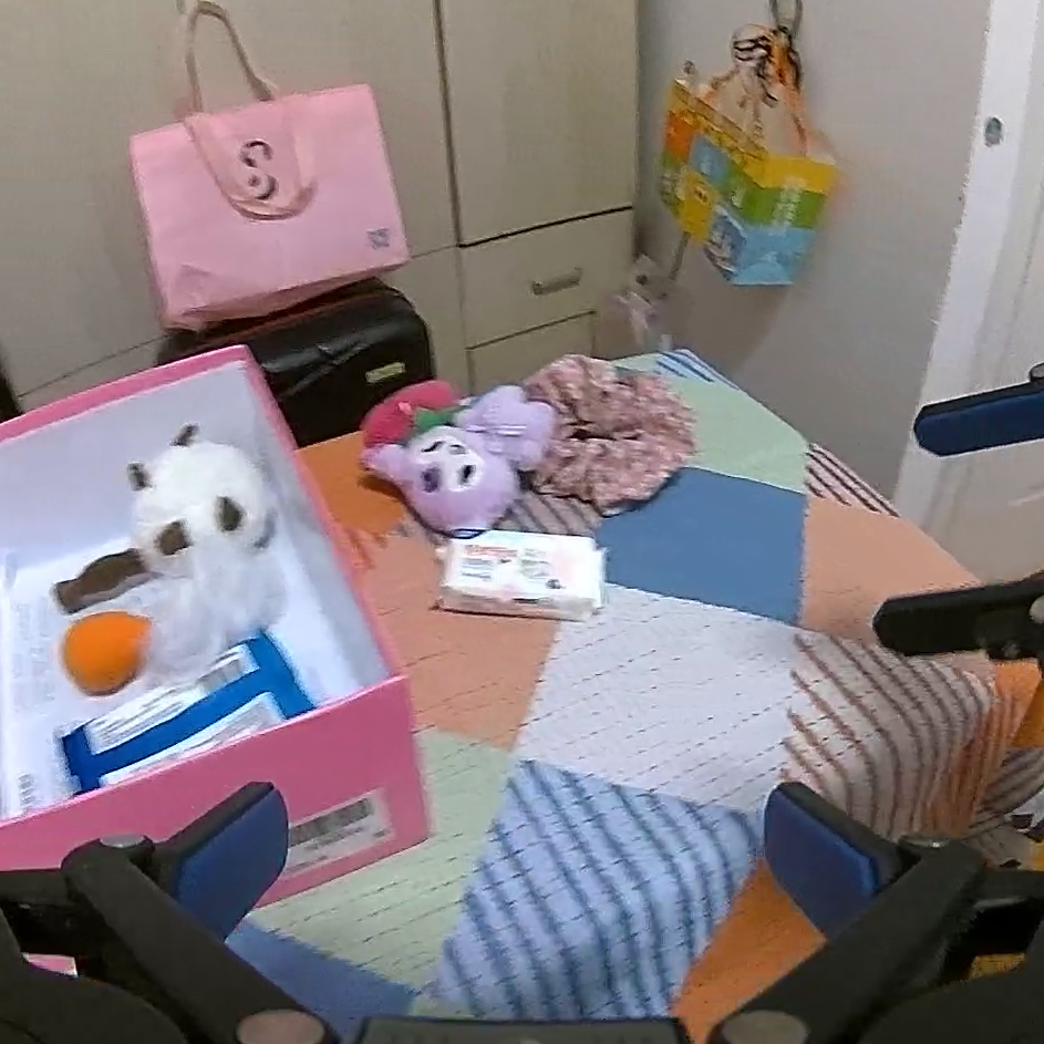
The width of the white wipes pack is 44 millimetres.
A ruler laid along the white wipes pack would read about 85 millimetres.
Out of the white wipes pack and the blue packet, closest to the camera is the blue packet.
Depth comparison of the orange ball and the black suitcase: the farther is the black suitcase.
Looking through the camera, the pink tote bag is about 882 millimetres away.
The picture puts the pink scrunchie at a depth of 485 millimetres.
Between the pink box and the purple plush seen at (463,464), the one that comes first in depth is the pink box.
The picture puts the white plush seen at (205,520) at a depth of 418 millimetres.
